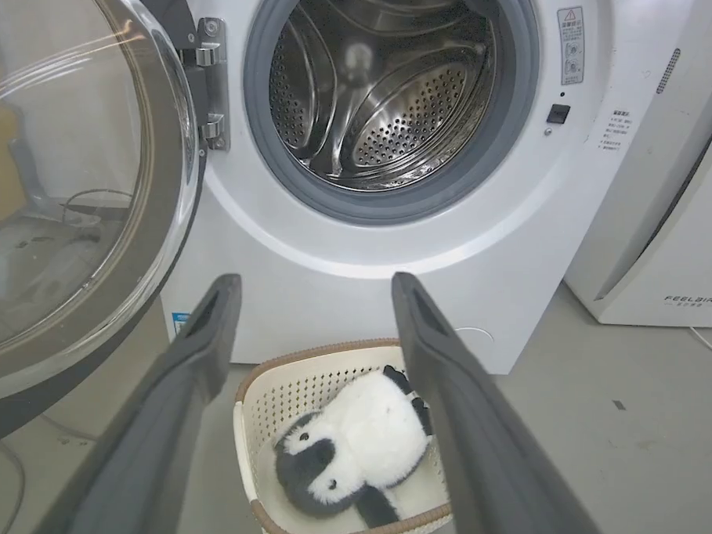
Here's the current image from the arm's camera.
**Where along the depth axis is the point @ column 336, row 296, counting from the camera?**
58.1 cm.

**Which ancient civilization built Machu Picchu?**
The Inca

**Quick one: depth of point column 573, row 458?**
63.6 cm.

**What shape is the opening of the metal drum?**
The opening of the drum is round.

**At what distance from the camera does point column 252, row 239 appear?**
51.4 cm.

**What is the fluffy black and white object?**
A stuffed toy animal

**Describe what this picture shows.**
A gripper's two dark fingers reach toward a basket holding a black and white plush toy, in front of a white front-loading machine with its round door open.

